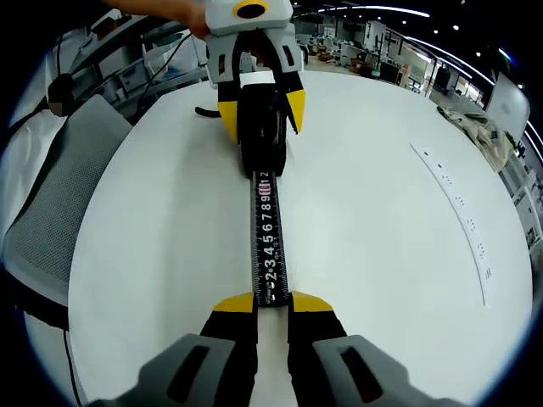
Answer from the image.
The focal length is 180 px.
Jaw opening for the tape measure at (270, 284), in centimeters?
2.3 cm
